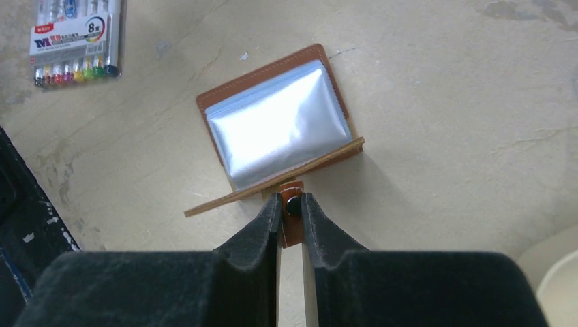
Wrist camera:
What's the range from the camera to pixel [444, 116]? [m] 0.204
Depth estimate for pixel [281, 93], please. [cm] 21.0
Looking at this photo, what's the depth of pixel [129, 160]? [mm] 262
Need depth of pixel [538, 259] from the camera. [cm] 15.9
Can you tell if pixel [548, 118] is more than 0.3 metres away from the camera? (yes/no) no
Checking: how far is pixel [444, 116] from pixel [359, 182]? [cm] 7.4
